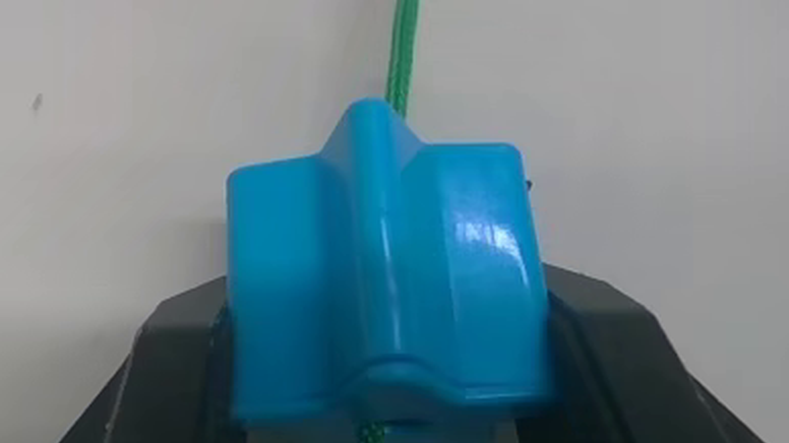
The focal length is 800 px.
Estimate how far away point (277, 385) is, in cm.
7.9
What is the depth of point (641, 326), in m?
0.074
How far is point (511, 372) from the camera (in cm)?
7.6
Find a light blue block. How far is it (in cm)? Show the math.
Location: (385, 285)
Edge pixels: (228, 282), (542, 263)
Size in pixels = √((542 - 228)² + (282 - 263)²) = 315 px
Real size ≈ 3.2 cm
Depth = focal length · real size / size in pixels = 800 · 3.2 / 315 = 8.1 cm
